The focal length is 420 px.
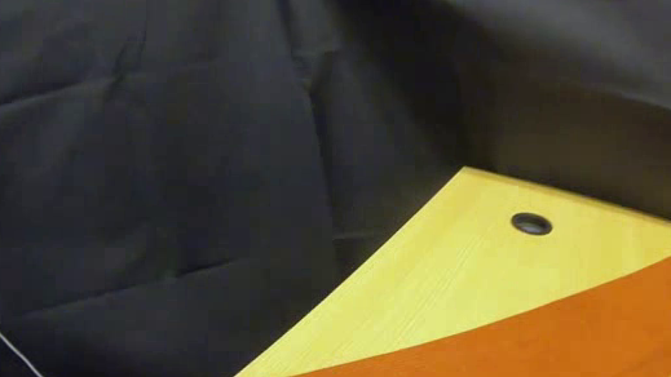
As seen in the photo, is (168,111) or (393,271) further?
(168,111)

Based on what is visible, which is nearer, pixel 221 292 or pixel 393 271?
pixel 393 271

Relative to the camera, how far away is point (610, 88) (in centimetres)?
41.6

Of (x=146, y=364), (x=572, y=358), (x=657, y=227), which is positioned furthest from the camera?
(x=146, y=364)

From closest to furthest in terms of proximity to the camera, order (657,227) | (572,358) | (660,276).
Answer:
(572,358) → (660,276) → (657,227)

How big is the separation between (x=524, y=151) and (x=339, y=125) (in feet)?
0.913

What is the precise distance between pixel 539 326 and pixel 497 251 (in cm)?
13.3

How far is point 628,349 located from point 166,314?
63.8cm

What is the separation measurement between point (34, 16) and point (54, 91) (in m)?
0.142

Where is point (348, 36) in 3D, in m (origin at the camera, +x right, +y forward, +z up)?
(0.022, 0.573, 0.255)

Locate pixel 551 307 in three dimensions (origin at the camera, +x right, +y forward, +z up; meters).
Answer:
(0.188, 0.307, -0.109)

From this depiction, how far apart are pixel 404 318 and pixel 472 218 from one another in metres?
0.217

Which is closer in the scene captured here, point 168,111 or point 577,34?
point 577,34

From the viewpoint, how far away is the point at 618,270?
14.31 inches

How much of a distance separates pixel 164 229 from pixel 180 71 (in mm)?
263

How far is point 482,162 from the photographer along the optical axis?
61.8 centimetres

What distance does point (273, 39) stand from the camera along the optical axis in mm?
555

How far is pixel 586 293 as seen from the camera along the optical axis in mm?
321

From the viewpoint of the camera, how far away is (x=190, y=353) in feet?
2.094

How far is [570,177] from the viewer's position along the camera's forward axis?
0.535 m

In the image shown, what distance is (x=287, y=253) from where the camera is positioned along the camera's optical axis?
65.2 cm

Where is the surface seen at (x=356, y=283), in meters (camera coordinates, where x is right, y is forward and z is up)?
(0.020, 0.367, -0.098)

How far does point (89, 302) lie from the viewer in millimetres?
552
